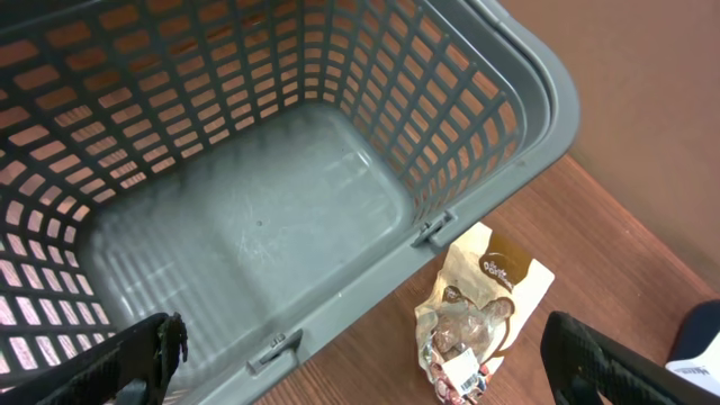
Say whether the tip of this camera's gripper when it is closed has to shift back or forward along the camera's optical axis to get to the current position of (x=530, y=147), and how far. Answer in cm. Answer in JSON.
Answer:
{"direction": "forward", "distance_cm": 13.7}

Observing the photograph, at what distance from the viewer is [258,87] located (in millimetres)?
431

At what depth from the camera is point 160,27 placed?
0.986ft

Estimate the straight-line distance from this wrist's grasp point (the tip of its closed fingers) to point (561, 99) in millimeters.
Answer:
231

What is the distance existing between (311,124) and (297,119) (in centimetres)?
1.9

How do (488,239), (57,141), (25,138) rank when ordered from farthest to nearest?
(488,239) → (57,141) → (25,138)

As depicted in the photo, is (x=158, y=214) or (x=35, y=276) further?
(x=158, y=214)

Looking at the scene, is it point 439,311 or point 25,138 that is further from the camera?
point 439,311

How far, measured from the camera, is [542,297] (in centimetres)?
49.5

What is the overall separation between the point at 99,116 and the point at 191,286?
0.642 feet

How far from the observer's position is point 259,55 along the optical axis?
395 millimetres

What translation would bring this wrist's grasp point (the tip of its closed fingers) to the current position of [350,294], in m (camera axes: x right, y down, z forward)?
(-0.004, 0.012, 0.091)

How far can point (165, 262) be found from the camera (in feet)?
1.349

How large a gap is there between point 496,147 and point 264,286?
290 millimetres

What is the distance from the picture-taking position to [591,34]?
0.477 metres

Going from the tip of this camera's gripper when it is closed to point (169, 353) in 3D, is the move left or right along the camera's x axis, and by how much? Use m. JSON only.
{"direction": "left", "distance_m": 0.048}

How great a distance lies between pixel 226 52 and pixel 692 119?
558 millimetres

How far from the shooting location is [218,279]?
1.362ft

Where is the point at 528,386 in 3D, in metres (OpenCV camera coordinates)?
(0.207, 0.226, 0.447)

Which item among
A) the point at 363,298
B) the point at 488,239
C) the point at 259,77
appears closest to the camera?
the point at 363,298

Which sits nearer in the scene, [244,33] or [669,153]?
[244,33]

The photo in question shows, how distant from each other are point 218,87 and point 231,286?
8.71 inches

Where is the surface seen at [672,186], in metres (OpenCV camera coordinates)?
(0.444, -0.025, 0.513)

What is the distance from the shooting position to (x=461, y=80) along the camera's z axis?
0.319 m

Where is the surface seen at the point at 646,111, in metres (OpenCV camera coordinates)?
(0.382, -0.122, 0.482)

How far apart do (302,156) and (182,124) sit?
0.147 metres

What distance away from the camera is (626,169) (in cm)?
54.8
